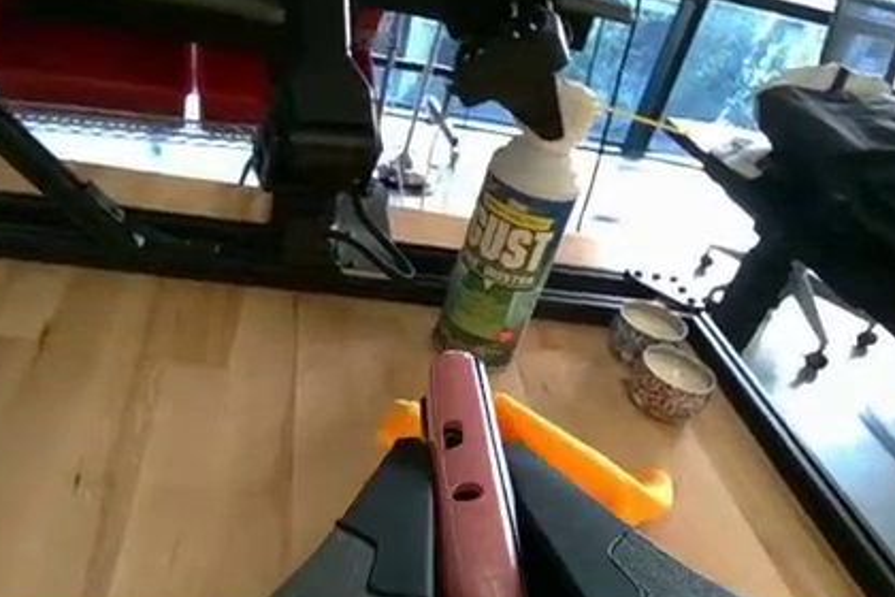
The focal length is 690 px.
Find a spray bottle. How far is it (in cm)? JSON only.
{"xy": [527, 197], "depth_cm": 44.2}
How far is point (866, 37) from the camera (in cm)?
219.4
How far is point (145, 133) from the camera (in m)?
2.125
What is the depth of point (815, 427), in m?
2.044
